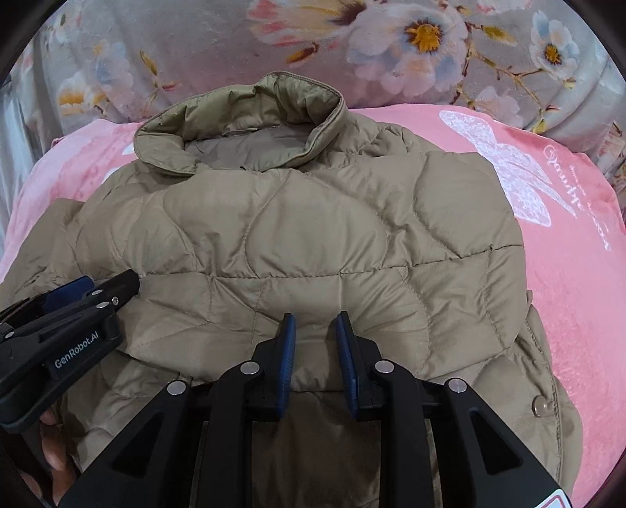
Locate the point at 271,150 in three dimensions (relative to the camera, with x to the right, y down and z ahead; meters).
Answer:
(-0.044, -0.113, 0.225)

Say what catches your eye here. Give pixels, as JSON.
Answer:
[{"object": "grey floral cloth", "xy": [391, 43]}, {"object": "pink blanket", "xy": [567, 274]}]

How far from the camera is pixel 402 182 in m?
0.168

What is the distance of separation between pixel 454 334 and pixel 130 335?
17.6 centimetres

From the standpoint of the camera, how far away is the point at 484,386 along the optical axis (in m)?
0.081

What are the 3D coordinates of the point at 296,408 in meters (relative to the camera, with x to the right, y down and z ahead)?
(-0.008, 0.067, 0.096)

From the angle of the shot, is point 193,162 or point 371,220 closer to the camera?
point 371,220

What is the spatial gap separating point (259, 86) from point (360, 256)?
0.225 m

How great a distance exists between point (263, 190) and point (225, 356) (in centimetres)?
11.0

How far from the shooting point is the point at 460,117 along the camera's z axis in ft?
1.058

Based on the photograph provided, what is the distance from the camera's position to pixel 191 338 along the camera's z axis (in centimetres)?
11.1

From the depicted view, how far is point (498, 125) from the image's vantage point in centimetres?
31.9

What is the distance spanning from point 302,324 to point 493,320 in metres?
0.104

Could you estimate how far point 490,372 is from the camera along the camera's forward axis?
0.277 ft

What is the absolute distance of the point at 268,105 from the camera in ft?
0.763

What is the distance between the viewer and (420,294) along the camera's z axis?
4.69 inches

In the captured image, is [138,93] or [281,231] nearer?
[281,231]

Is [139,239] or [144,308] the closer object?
[144,308]
